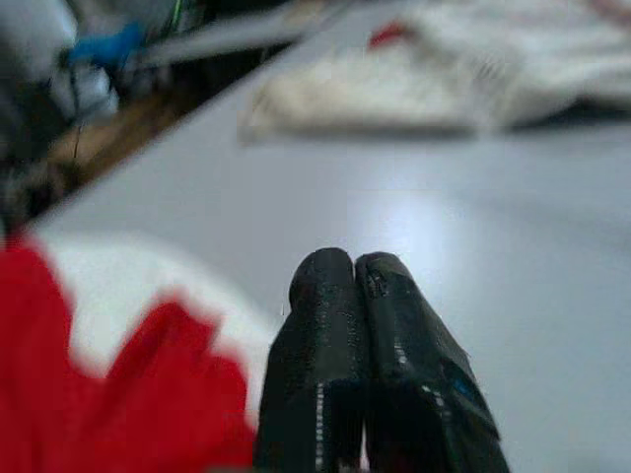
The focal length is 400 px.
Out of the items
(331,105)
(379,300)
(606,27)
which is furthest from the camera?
(331,105)

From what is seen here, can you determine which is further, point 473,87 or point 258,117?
point 258,117

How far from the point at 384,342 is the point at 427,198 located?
0.995 feet

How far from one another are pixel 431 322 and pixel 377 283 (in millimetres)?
13

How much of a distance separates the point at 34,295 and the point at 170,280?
0.404 feet

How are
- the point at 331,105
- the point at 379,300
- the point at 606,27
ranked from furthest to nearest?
1. the point at 331,105
2. the point at 606,27
3. the point at 379,300

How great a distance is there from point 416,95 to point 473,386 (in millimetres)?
424

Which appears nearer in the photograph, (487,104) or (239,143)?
(487,104)

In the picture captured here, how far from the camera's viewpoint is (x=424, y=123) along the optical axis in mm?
433

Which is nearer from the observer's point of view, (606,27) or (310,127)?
(606,27)

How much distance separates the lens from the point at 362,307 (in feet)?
0.243

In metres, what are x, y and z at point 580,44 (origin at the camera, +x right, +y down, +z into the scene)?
(0.244, -0.182, 0.365)

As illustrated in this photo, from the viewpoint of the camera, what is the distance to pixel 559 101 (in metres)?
0.366

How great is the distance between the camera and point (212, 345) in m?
0.270

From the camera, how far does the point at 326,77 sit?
0.500 metres

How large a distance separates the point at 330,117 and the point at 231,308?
0.287 metres

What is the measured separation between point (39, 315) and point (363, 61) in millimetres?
452

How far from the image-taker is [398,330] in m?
0.064

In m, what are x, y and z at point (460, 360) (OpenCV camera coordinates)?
(0.023, 0.019, 0.063)

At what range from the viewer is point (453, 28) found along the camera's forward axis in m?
0.435

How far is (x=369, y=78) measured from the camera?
48.3 centimetres

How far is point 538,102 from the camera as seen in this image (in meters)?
0.375

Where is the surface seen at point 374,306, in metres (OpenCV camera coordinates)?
(0.010, 0.012, 0.071)
